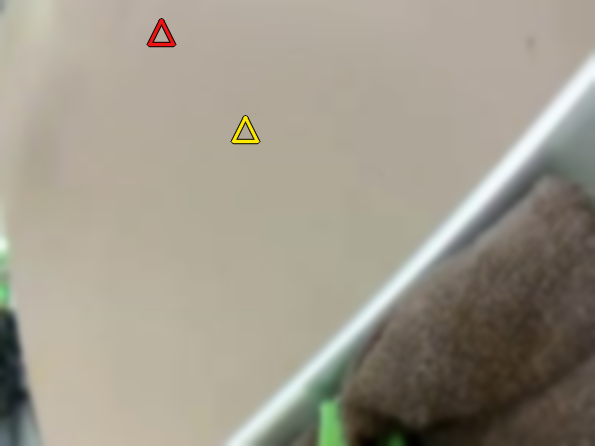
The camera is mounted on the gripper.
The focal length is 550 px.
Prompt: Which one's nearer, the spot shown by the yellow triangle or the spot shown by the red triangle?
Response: spot shown by the yellow triangle

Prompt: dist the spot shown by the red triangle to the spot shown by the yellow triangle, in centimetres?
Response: 11.5

